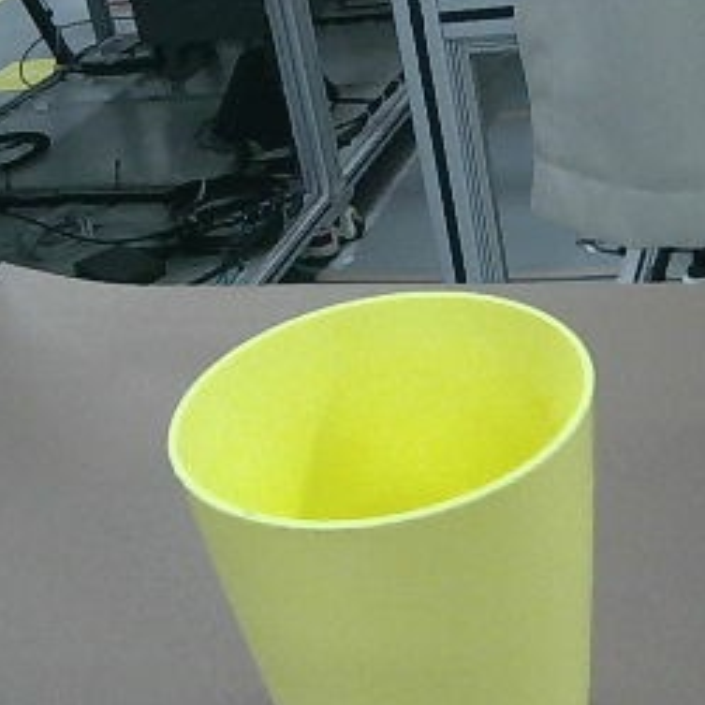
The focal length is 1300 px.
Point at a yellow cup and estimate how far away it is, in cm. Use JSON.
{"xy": [380, 456], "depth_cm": 28.6}
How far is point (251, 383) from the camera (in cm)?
26.4
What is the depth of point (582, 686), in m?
0.256
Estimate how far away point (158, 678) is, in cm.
31.9
